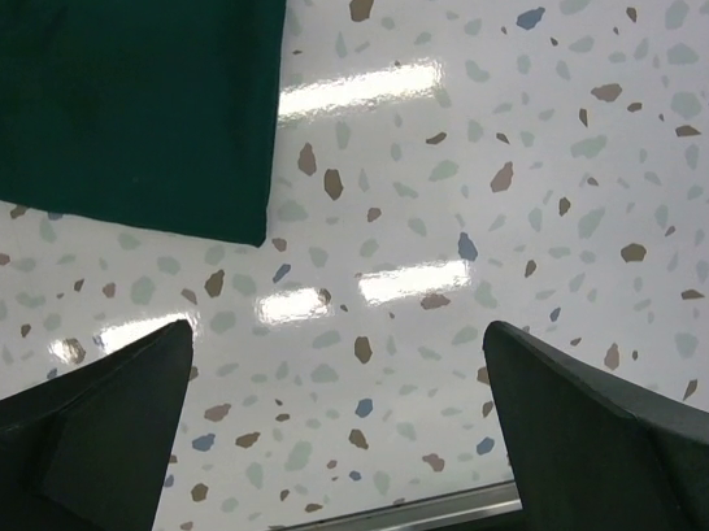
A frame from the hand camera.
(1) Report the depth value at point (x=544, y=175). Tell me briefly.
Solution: Estimated at 36 cm.
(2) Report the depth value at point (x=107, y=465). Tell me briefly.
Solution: Estimated at 10 cm.
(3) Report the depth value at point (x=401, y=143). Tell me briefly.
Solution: Estimated at 34 cm.
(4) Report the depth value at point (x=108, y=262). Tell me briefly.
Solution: Estimated at 34 cm.
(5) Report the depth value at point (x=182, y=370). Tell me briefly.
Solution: Estimated at 14 cm.
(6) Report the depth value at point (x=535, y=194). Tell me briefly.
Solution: Estimated at 36 cm.
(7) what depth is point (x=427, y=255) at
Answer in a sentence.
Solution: I'd say 36 cm.
